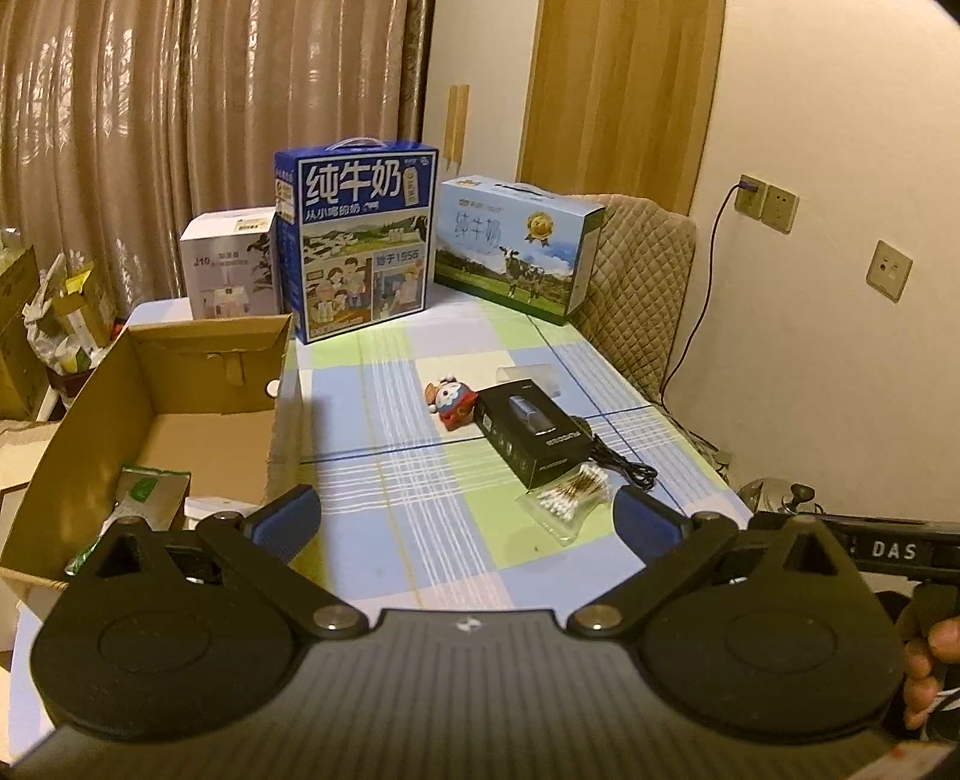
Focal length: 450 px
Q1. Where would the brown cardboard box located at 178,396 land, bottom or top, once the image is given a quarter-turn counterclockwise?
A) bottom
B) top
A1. A)

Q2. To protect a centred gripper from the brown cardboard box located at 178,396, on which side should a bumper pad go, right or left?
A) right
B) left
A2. B)

